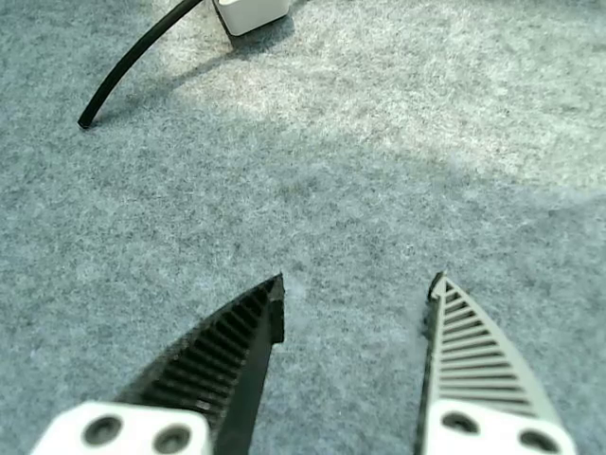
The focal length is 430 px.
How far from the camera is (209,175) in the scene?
0.179 metres

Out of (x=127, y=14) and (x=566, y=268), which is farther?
(x=127, y=14)

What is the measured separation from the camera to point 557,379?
0.459 ft

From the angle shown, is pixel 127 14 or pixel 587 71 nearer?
pixel 587 71

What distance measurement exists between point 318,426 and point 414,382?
0.035 meters

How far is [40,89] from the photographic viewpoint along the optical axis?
0.205 meters

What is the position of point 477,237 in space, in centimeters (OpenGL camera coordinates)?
(6.3, -0.4, -15.6)

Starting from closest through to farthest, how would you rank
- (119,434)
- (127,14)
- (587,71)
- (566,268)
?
(119,434)
(566,268)
(587,71)
(127,14)

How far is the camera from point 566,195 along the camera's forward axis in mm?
156

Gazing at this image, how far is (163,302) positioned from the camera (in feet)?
0.539

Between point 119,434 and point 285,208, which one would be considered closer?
point 119,434

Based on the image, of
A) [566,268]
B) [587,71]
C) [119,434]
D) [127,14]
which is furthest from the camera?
[127,14]

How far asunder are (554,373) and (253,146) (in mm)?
138

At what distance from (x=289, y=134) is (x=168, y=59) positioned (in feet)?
0.239

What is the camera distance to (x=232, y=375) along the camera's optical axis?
90 mm

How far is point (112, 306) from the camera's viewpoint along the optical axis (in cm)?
16.7

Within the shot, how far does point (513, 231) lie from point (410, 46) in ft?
0.294

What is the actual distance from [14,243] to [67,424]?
141 mm

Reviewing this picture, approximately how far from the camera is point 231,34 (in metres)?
0.200

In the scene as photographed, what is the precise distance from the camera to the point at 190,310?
6.38 inches

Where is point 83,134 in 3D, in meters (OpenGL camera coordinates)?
(-0.099, 0.042, -0.194)

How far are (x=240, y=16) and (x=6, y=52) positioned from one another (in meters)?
0.127

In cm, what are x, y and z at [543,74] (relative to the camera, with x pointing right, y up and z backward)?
(9.6, 6.1, -17.2)
